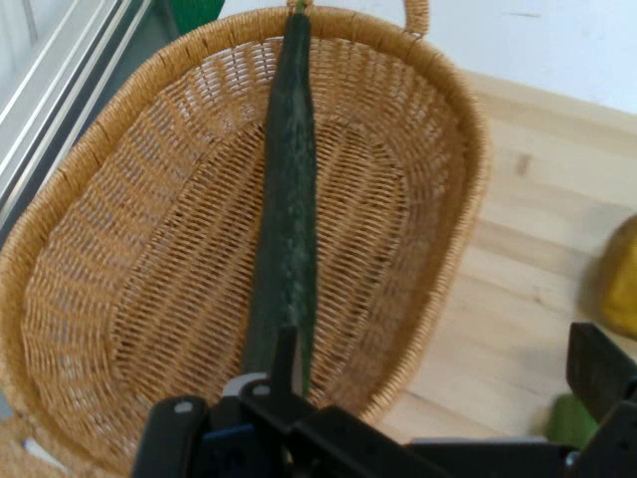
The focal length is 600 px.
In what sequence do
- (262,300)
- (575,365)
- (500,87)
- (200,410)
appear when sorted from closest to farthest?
(200,410) → (575,365) → (262,300) → (500,87)

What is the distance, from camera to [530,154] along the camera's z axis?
472mm

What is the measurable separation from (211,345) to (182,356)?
0.020 meters

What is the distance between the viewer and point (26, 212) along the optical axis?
38.6 centimetres

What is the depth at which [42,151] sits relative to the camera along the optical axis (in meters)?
0.576

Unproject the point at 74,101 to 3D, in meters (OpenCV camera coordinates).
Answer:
(-0.246, -0.139, 0.612)

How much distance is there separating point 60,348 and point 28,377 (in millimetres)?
36

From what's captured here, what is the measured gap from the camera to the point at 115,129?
42.8cm

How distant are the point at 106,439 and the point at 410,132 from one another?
0.301 meters

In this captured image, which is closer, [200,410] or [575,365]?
[200,410]

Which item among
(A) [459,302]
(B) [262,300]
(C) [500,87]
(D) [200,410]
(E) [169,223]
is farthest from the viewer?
(C) [500,87]

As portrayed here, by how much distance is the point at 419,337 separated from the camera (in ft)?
1.061

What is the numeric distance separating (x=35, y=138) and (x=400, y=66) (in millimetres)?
351

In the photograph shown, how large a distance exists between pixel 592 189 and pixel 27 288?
1.308 ft

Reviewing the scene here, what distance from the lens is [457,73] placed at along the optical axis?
416 mm

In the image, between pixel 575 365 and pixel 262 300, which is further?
pixel 262 300

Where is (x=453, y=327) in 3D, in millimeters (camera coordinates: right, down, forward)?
(91, 59, 404)

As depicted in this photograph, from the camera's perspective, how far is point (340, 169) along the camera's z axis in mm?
467

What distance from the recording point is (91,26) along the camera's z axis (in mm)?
655

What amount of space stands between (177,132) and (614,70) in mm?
372

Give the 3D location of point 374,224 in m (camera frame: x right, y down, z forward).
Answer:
(0.041, -0.010, 0.441)

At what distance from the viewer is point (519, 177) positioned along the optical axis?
1.518ft

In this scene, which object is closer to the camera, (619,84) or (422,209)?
(422,209)
